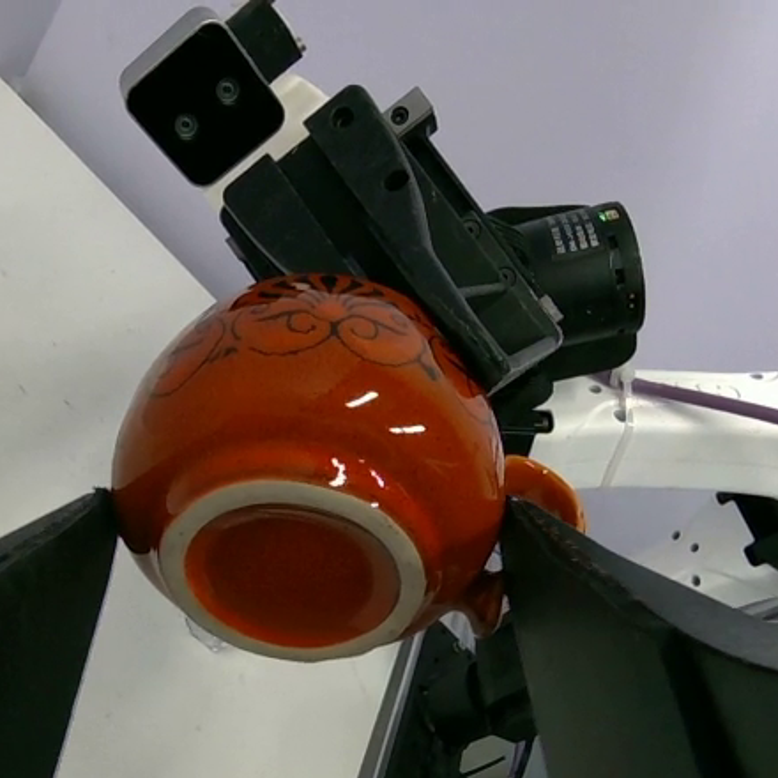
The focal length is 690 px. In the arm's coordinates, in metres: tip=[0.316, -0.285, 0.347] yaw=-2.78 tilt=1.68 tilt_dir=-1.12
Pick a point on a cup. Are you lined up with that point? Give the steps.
Cup: pixel (313, 478)
Spot straight below the gripper: left of the image
Gap right in the image ≈ -0.018 m (measured parallel to the ground, though from here the point appears right of the landing spot)
Gap up in the image ≈ -0.019 m
Image right, in the arm's axes = (cos(yaw), sin(yaw)) = (cos(-2.78), sin(-2.78)) = (-0.935, -0.354)
Image up, in the arm's axes = (-sin(yaw), cos(yaw)) = (0.354, -0.935)
Move = gap right * image right + gap up * image up = -0.018 * (-0.935, -0.354) + (-0.019) * (0.354, -0.935) = (0.010, 0.024) m
Goal = tip + move = (0.316, -0.285) + (0.010, 0.024) = (0.326, -0.261) m
Distance to move = sqrt(0.010^2 + 0.024^2) = 0.026 m
Lined up (within 0.02 m)? 0.026 >= 0.02, so no
